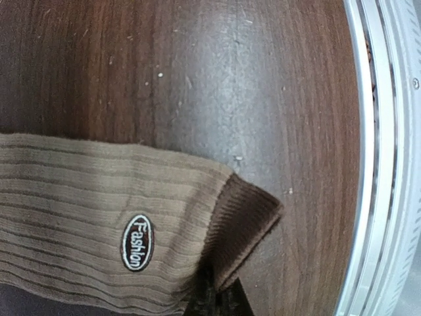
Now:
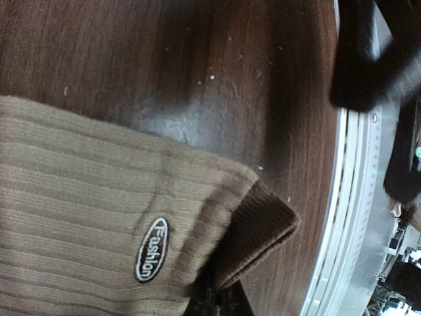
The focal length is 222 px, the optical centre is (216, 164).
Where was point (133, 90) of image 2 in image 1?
[86, 106]
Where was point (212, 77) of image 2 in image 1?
[160, 75]
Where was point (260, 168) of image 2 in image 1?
[239, 159]
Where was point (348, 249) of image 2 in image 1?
[398, 245]
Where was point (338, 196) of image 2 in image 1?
[374, 182]
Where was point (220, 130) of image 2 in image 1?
[177, 124]
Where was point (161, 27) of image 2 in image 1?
[103, 45]
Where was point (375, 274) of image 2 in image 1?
out of view
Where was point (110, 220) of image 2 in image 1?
[80, 214]
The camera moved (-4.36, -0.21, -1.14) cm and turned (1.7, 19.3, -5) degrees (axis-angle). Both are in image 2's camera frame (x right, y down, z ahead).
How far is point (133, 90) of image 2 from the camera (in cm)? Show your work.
Same point in image 1: (86, 106)
Lens distortion: too large to triangulate
Depth by eye ~ 6.6 cm
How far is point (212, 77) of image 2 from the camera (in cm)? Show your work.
Same point in image 1: (160, 75)
Lens distortion: too large to triangulate
Depth by eye ~ 8.3 cm
